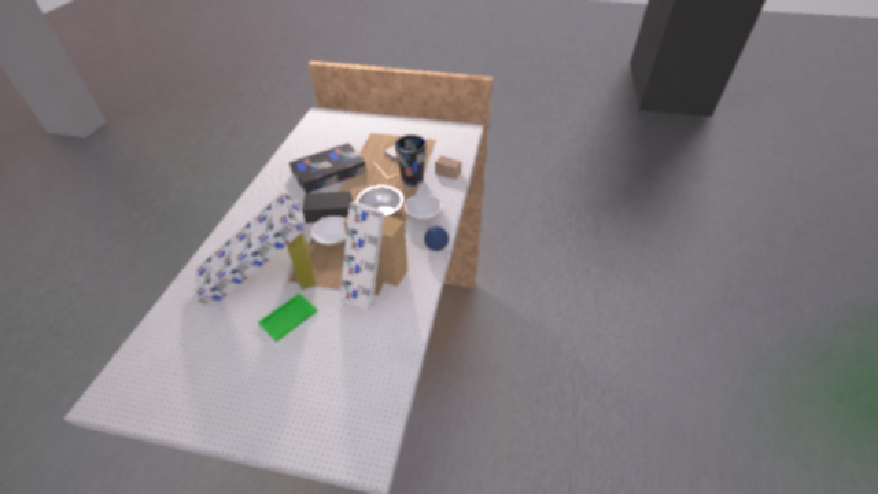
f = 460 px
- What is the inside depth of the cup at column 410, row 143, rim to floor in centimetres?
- 10.8 cm
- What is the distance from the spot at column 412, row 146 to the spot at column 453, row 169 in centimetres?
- 12.2 cm
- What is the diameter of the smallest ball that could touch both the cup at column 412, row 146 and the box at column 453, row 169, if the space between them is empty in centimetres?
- 3.2 cm
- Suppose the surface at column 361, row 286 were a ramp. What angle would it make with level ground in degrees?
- 65°
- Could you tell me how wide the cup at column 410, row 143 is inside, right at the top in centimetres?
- 7.2 cm
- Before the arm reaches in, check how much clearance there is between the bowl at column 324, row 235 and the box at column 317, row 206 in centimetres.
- 1.5 cm
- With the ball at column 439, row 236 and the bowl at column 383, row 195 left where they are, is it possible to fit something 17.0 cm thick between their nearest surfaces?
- no
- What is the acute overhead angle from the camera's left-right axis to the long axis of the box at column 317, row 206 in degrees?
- 5°
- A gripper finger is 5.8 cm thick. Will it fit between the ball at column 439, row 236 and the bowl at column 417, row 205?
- no
